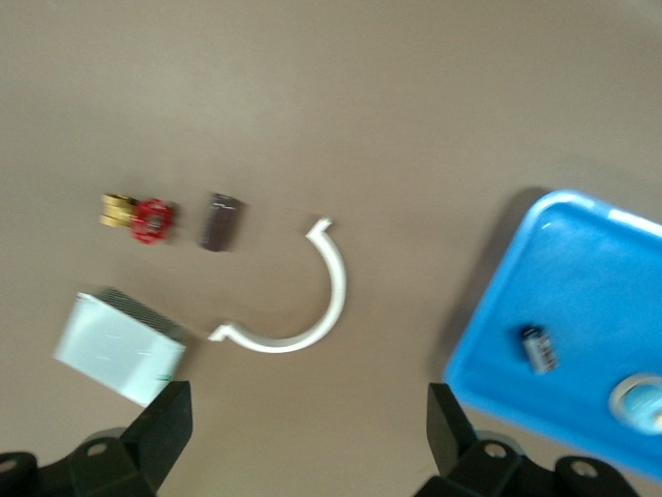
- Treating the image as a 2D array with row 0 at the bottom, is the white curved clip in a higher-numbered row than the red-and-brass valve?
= no
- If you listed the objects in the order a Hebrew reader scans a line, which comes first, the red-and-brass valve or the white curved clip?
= the white curved clip
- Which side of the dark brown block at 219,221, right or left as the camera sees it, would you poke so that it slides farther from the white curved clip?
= right
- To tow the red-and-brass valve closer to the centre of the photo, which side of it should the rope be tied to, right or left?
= right
